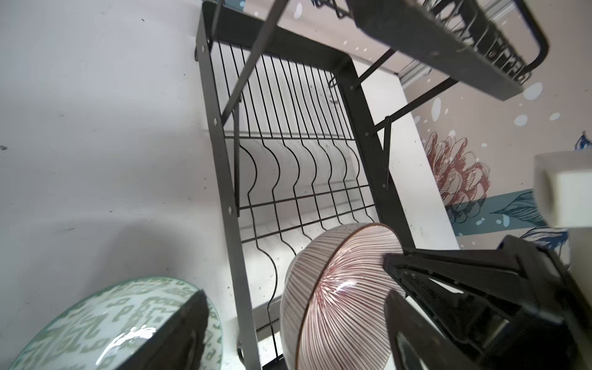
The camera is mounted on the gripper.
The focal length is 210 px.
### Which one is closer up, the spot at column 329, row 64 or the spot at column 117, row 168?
spot at column 117, row 168

